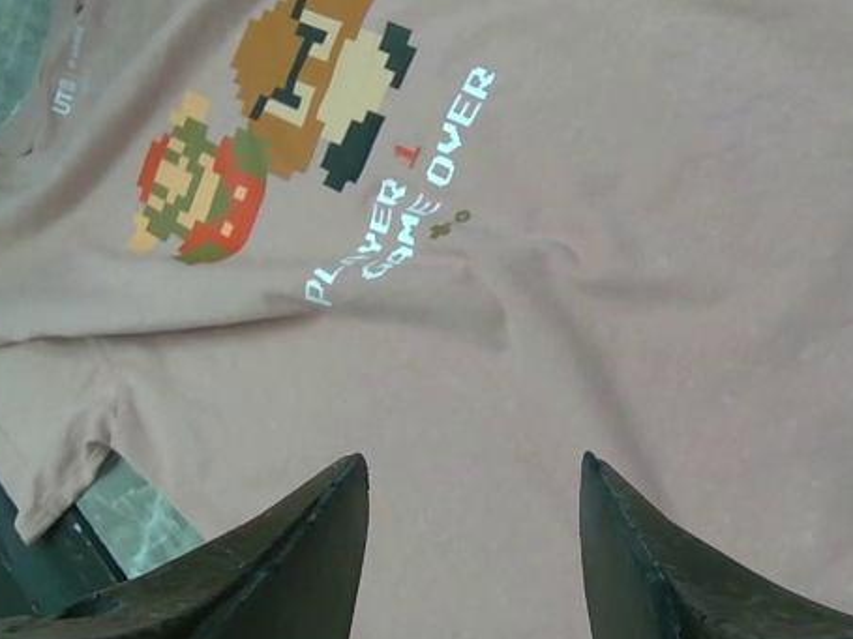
Query: To hide the part of the t-shirt near (x=709, y=214), which half of the photo should you cover, the right or left?
A) right
B) left
Result: A)
Query: If every pixel's x were replaced by width minus x, which side would the t-shirt near (x=709, y=214) land on, left or right?
A) right
B) left
Result: B)
Query: Which direction, right or left, would you tug the sleeve near (x=34, y=405) to get it nearer the middle of the image?
A) left
B) right
Result: B)
